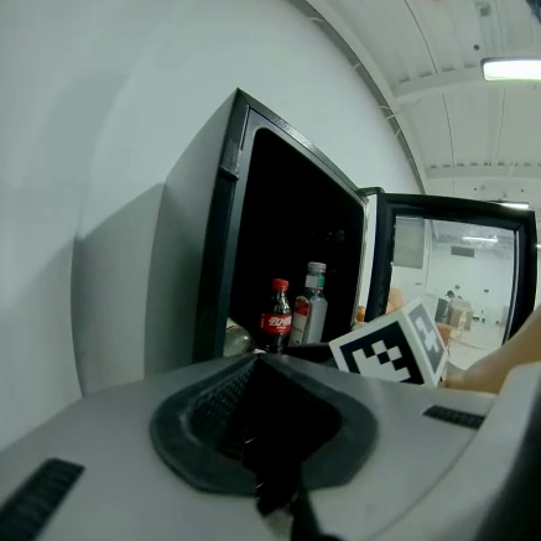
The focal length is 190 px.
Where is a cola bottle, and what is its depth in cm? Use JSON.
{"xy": [276, 317], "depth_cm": 31.9}
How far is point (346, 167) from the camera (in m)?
0.977
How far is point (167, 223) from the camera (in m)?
0.322
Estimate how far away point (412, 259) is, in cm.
33.1
